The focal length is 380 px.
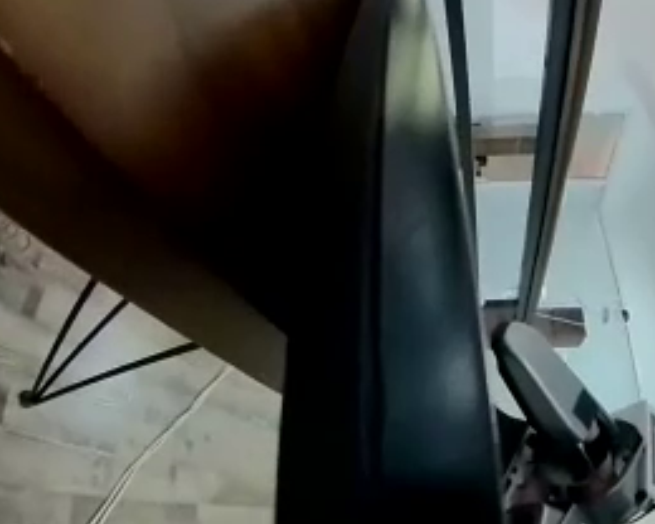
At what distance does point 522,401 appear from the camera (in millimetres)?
174

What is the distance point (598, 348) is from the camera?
301.5cm

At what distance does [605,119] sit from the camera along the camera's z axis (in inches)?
121.40

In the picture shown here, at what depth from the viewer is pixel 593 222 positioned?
3.670 meters

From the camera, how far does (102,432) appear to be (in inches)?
31.09

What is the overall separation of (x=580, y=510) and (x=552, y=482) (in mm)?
24

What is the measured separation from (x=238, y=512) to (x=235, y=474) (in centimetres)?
12.4

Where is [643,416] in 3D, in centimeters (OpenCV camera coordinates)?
(18.9, 8.5, 16.5)

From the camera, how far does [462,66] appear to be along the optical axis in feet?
2.268

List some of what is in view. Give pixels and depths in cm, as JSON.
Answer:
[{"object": "keyboard", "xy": [563, 394], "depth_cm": 16.7}]

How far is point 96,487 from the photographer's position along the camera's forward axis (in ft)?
2.382

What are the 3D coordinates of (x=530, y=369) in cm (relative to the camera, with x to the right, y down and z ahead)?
(10.4, 5.2, 17.3)

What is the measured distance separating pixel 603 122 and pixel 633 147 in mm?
380

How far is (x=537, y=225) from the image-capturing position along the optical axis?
96.3cm
